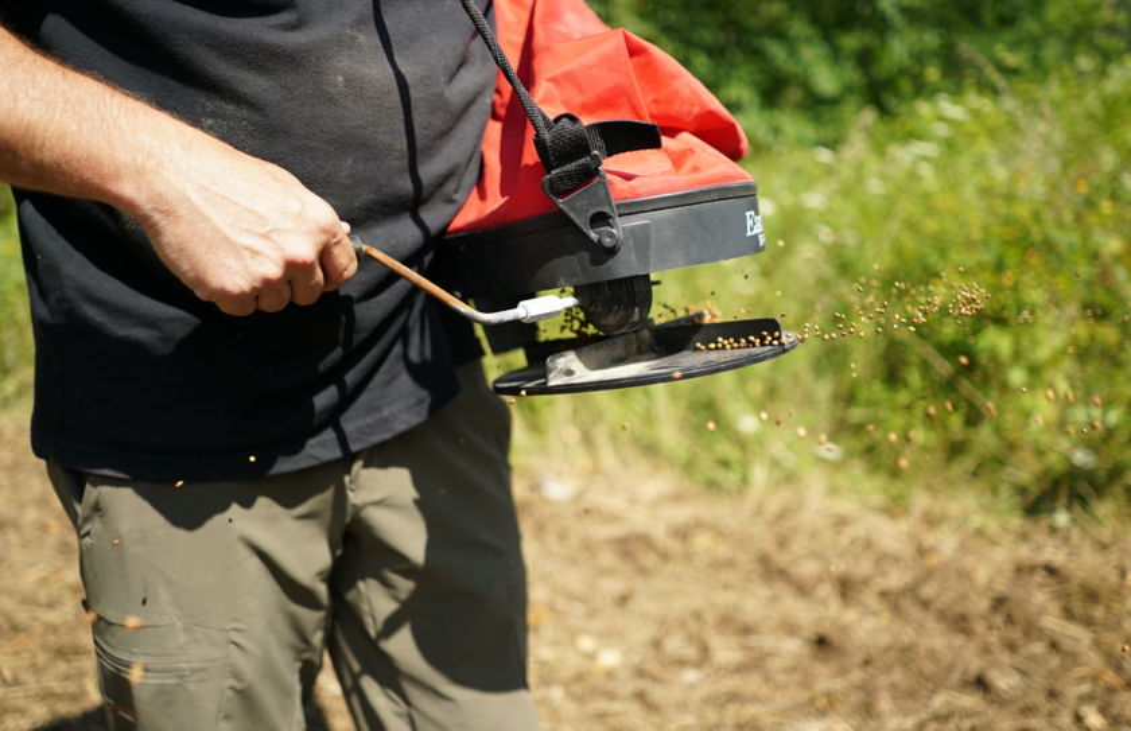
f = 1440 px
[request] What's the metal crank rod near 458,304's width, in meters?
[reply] The metal crank rod near 458,304 is roughly 0.009 m across.
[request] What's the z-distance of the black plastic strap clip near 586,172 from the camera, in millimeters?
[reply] The depth of the black plastic strap clip near 586,172 is 1009 mm.
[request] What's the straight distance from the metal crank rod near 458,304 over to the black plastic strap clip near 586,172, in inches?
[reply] From the metal crank rod near 458,304 to the black plastic strap clip near 586,172 it is 5.2 in.
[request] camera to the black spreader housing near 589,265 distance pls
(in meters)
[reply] Looking through the camera, the black spreader housing near 589,265 is about 1.036 m away.
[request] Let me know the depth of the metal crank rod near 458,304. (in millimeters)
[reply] Looking through the camera, the metal crank rod near 458,304 is about 1040 mm away.
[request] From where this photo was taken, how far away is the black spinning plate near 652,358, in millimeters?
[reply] The z-distance from the camera to the black spinning plate near 652,358 is 1113 mm.
